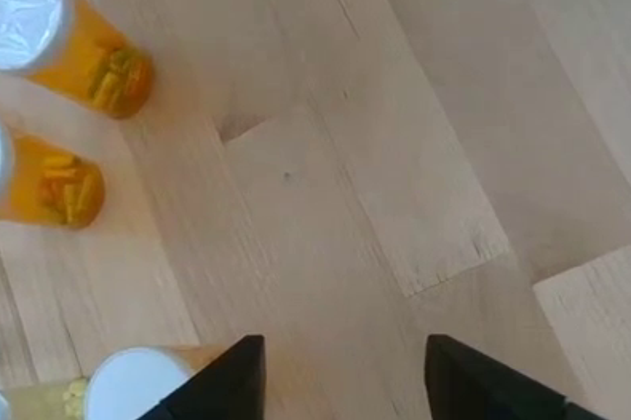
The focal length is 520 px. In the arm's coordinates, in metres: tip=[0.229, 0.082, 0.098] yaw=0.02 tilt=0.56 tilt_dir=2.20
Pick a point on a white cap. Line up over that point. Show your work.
White cap: pixel (142, 374)
Spot straight below the gripper: (420, 344)
Gap right in the image ≈ -0.081 m
Gap up in the image ≈ -0.009 m
Image right, in the arm's axes = (cos(yaw), sin(yaw)) = (cos(0.02), sin(0.02)) = (1.000, 0.020)
Image up, in the arm's axes = (-sin(yaw), cos(yaw)) = (-0.020, 1.000)
Move = gap right × image right + gap up × image up = -0.081 × (1.000, 0.020) + (-0.009) × (-0.020, 1.000) = (-0.081, -0.011) m
Goal = tip + move = (0.229, 0.082) + (-0.081, -0.011) = (0.148, 0.071) m
Length of the move = √((-0.081)² + (-0.011)²) = 0.082 m
Lined up to begin with (within 0.02 m)? 0.082 ≥ 0.02, so no
